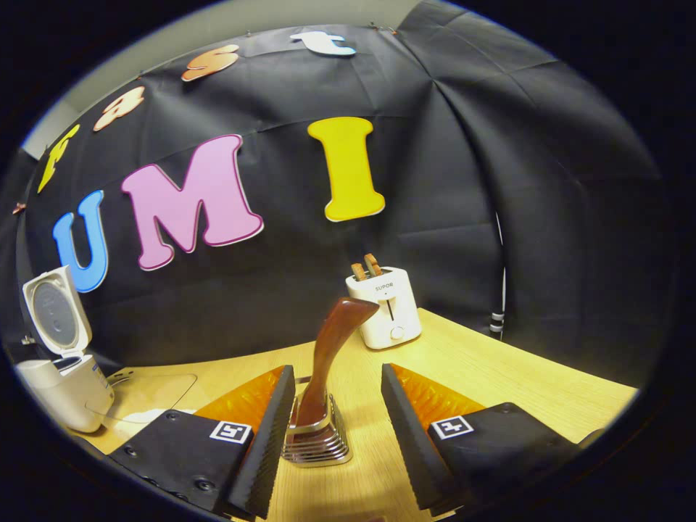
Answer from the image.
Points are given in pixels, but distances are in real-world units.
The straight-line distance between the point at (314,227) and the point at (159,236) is 16.4 inches.
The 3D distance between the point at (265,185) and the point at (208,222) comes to 6.9 inches.
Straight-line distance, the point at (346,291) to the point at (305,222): 9.4 inches.
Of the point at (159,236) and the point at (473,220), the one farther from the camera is the point at (473,220).
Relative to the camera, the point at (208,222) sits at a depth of 19.1 inches.
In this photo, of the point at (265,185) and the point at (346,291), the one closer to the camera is the point at (265,185).
